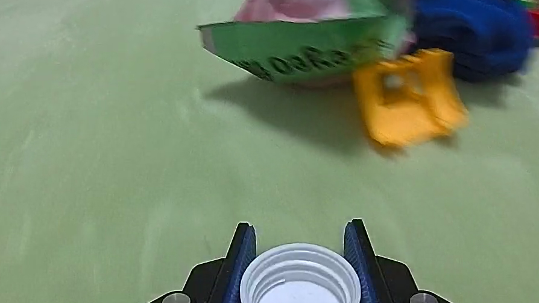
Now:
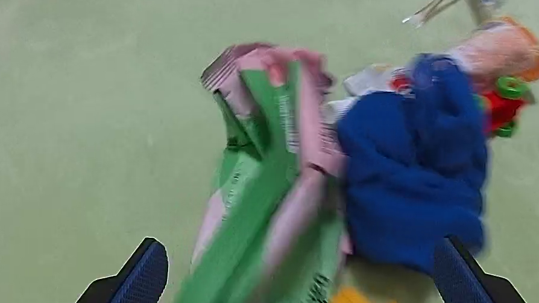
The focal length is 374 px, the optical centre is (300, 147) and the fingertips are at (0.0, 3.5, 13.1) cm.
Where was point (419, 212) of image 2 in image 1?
[467, 0]
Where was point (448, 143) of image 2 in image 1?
out of view
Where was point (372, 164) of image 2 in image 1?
out of view
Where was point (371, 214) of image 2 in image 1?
out of view
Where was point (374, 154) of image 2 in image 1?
out of view
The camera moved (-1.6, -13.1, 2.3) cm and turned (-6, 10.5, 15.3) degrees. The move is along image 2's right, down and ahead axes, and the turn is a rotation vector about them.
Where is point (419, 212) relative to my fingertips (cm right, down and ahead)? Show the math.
In image 1: (467, 0)
Lens distortion: too large to triangulate
Depth ≈ 14.7 cm
Right of the camera ≈ 4.9 cm
Down from the camera ≈ 2.7 cm
From the fingertips = (right, down, depth) − fingertips = (4.9, 2.7, 14.7) − (0.0, 3.5, 13.1) = (4.9, -0.8, 1.6) cm
Would closing now pinch that exact spot? no
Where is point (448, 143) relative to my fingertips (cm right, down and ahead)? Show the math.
In image 1: out of view, so can't triangulate
Depth ≈ 14.9 cm
Right of the camera ≈ 6.2 cm
Down from the camera ≈ -0.1 cm
From the fingertips = (right, down, depth) − fingertips = (6.2, -0.1, 14.9) − (0.0, 3.5, 13.1) = (6.2, -3.6, 1.8) cm
Would closing now pinch that exact spot? no
